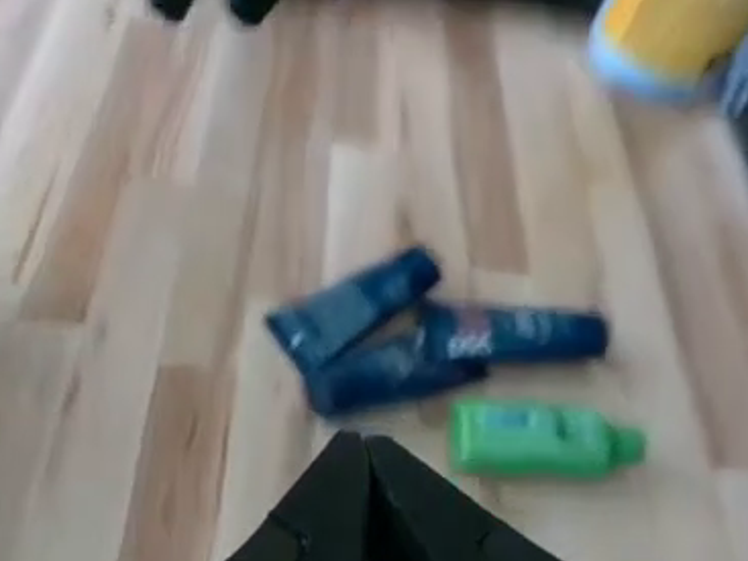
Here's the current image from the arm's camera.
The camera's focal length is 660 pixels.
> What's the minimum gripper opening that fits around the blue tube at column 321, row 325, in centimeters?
3.4 cm
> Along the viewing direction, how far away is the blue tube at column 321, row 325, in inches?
14.8 in
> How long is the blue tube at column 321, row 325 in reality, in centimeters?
10.4 cm
